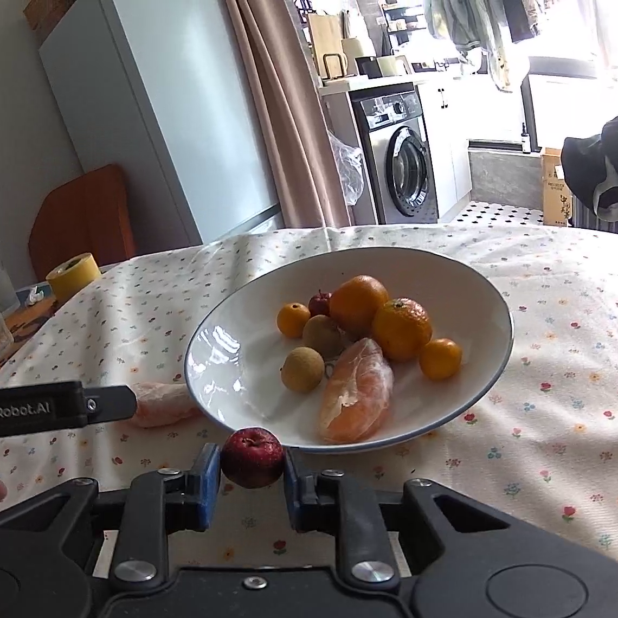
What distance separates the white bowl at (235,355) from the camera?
roughly 28.0 cm
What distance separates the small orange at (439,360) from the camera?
roughly 21.3 cm
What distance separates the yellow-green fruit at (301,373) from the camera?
roughly 24.1 cm
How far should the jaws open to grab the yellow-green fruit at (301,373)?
roughly 2.4 cm
